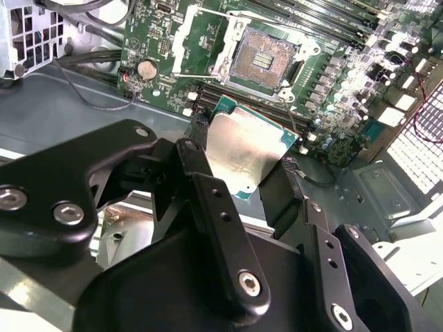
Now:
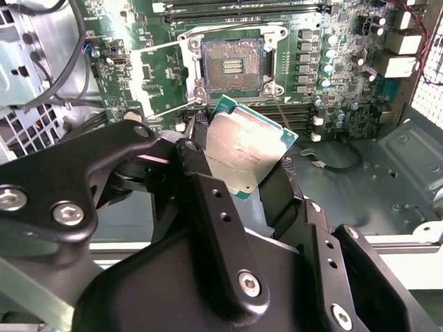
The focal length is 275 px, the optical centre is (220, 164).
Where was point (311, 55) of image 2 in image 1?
[329, 79]
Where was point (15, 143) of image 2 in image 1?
[21, 42]
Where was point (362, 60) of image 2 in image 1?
[365, 100]
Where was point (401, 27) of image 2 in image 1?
[403, 86]
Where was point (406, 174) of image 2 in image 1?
[372, 202]
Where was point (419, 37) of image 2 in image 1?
[413, 99]
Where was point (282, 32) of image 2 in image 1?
[315, 49]
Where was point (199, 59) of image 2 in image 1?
[237, 41]
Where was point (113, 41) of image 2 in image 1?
out of view
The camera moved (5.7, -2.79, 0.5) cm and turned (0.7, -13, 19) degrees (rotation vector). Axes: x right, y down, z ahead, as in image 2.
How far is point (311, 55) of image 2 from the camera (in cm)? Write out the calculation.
In image 1: (329, 79)
Lens distortion: small
Corrected for the turn = (329, 79) rotated by (-0.7, 13, -19) degrees = (369, 28)
Disparity in x = 369 − 311 = 58 px
Pixels from centre = 369 − 220 = 149 px
Depth = (focal length × move right − pixels from centre × move ahead) ÷ disparity = (275 × 5.7 − 149 × 0.5) ÷ 58 = (1567.5 − 74.5) ÷ 58 = 1493 ÷ 58 = 25.7 cm
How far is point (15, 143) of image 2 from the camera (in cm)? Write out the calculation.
In image 1: (21, 42)
Lens distortion: small
Corrected for the turn = (21, 42) rotated by (-0.7, 13, -19) degrees = (80, 114)
Disparity in x = 80 − 15 = 65 px
Pixels from centre = 80 − 220 = -140 px
Depth = (focal length × move right − pixels from centre × move ahead) ÷ disparity = (275 × 5.7 − (-140) × 0.5) ÷ 65 = (1567.5 − (-70)) ÷ 65 = 1637.5 ÷ 65 = 25.2 cm
